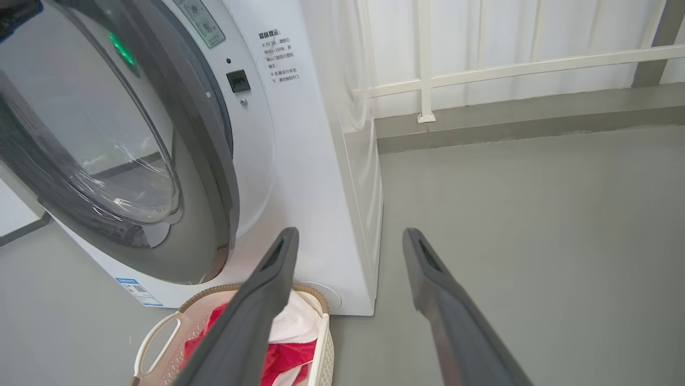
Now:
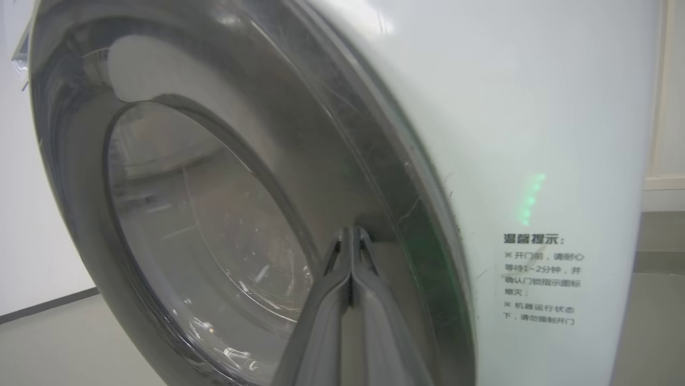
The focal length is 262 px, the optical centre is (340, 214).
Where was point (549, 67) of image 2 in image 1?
out of view
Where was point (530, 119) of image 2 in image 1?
out of view
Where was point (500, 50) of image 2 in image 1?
out of view
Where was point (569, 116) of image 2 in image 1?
out of view
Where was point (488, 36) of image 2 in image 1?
out of view
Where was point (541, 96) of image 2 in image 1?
out of view
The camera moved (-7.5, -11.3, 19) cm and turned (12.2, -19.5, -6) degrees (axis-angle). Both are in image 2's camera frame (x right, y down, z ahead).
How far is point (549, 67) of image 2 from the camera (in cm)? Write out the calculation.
In image 1: out of view, so can't triangulate
Estimated depth ≈ 8.5 cm
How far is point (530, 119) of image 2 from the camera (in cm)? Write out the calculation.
In image 1: out of view, so can't triangulate
Estimated depth ≈ 9.2 cm
